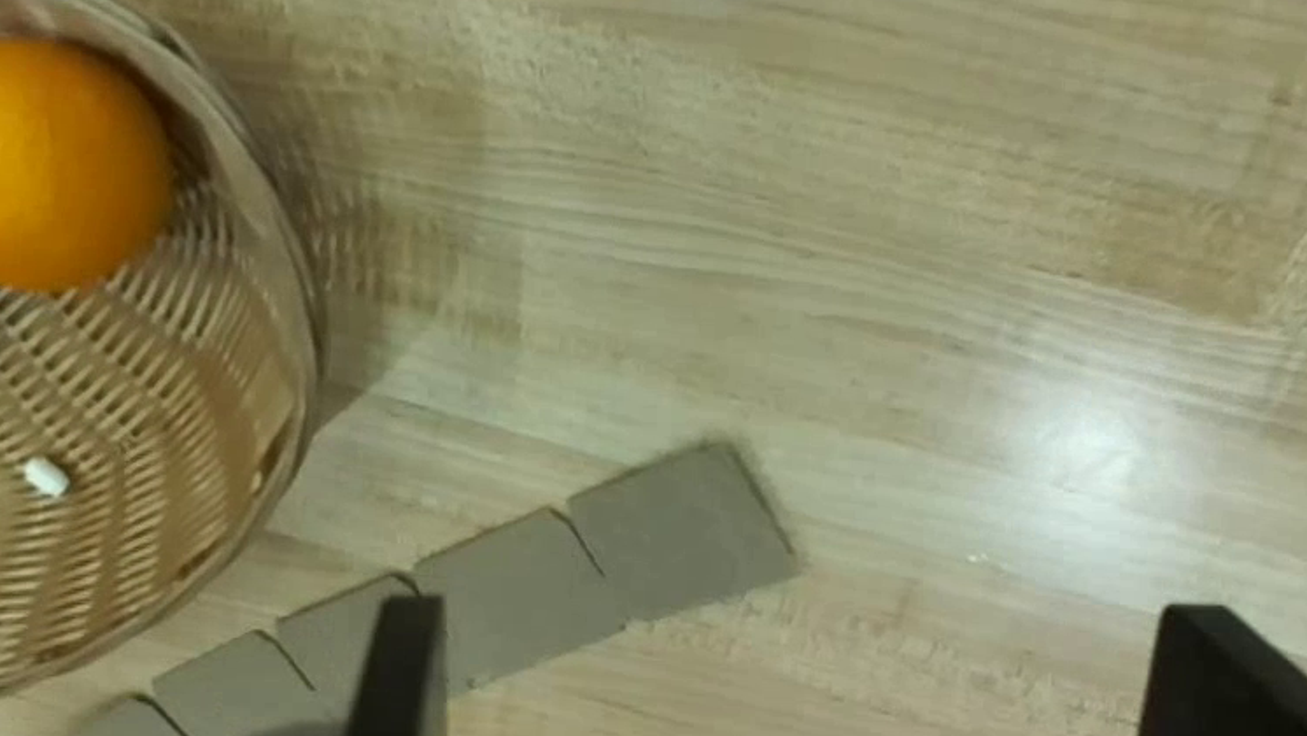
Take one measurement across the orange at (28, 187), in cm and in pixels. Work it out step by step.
Physical size ≈ 5.3 cm
Edges: (19, 292), (42, 39)
Apparent size = √((42 − 19)² + (292 − 39)²) = 254 px
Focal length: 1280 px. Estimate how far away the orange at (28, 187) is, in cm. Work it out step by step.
Distance from the camera = focal length × physical size / apparent size = 1280 × 5.3 / 254 = 26.7 cm
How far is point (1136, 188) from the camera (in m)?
0.285
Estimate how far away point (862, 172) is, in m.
0.293
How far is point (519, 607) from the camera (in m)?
0.363
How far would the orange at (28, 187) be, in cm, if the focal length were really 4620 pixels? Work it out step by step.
Distance from the camera = focal length × physical size / apparent size = 4620 × 5.3 / 254 = 96.4 cm
